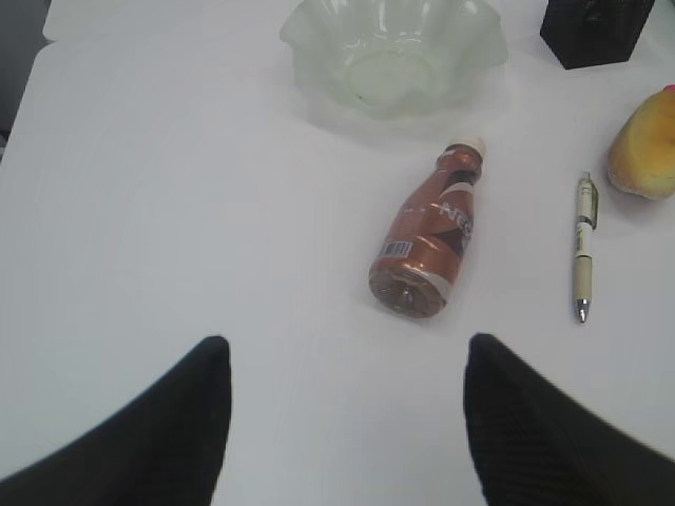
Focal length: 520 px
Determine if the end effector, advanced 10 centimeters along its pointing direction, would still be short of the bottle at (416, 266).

Yes.

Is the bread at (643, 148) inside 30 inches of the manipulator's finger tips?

Yes.

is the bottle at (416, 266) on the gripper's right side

Yes.

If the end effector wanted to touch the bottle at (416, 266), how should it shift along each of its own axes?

4.8 centimeters to the right, 6.9 centimeters down, 21.1 centimeters forward.

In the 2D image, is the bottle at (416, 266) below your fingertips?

No.

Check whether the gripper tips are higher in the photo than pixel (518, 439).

Yes.

